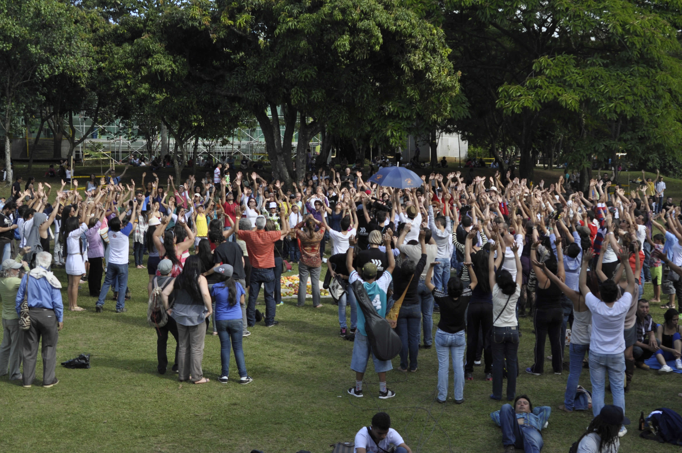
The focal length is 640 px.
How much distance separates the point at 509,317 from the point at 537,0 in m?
20.6

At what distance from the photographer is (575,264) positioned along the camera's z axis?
8320 millimetres

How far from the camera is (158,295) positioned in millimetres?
7652

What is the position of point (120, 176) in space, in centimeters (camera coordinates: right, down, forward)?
(-655, -149, 1894)

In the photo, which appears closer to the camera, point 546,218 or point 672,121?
point 546,218

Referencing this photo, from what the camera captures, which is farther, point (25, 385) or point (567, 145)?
point (567, 145)

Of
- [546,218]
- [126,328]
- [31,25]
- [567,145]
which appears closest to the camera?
[126,328]

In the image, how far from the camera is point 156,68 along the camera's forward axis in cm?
2305

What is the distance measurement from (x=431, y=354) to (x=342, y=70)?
53.5ft

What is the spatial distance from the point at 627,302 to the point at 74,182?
74.4 feet

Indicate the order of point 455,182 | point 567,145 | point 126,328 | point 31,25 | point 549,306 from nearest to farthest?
point 549,306
point 126,328
point 455,182
point 31,25
point 567,145

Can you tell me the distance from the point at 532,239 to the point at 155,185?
10868mm

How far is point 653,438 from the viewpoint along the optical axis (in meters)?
6.27

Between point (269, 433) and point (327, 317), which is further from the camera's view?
point (327, 317)

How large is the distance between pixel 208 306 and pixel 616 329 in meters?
4.39

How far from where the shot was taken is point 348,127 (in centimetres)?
2436

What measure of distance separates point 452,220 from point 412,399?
5.43 metres

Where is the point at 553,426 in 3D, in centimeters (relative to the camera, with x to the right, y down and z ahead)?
(220, 207, 658)

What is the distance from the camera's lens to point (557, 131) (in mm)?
40531

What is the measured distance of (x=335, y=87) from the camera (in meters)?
23.9

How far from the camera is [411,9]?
963 inches

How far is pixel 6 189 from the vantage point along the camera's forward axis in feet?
98.6

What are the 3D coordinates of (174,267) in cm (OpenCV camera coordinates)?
(-222, 54, 848)
